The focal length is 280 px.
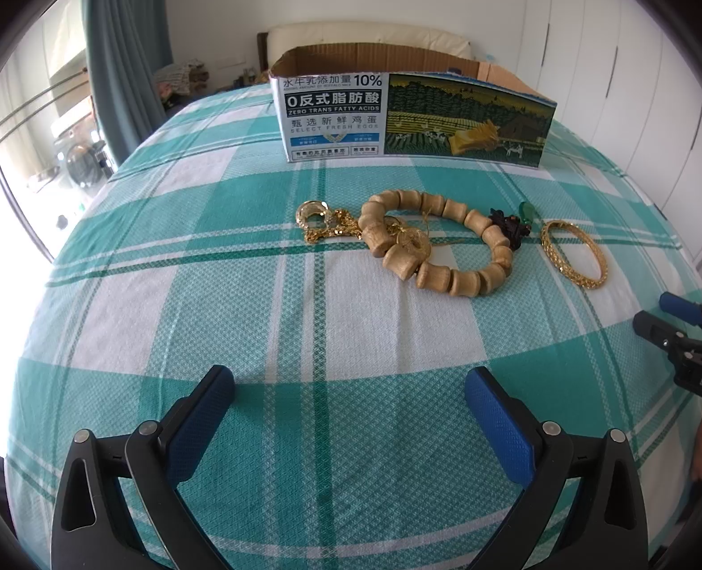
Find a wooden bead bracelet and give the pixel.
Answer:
(458, 268)

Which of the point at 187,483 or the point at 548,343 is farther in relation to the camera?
the point at 548,343

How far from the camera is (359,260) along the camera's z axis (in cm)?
15.2

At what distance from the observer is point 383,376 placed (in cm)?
11.2

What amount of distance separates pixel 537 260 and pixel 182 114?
2.067 feet

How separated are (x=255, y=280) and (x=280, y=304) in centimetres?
2.2

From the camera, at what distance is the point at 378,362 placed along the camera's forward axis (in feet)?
0.38

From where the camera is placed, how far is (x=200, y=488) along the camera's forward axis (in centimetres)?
7.7

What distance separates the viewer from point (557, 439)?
54 millimetres

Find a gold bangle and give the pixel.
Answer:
(574,255)

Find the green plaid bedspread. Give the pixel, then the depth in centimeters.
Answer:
(216, 308), 13.2 centimeters

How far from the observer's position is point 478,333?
12.4 cm

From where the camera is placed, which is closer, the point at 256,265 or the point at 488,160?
the point at 256,265

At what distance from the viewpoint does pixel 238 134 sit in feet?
0.92

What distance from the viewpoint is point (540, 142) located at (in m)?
0.21

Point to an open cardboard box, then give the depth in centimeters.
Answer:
[413,116], 19.8 centimeters

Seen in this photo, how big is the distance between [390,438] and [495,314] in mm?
82

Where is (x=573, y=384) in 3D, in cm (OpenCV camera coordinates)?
(11.7, 5.1, 10.3)

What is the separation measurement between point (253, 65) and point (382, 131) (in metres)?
2.39

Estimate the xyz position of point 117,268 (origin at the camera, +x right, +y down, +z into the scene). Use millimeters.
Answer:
(-173, -14, 150)

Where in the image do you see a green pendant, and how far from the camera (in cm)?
[527,212], 17.7 cm

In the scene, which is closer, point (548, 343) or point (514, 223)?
point (548, 343)
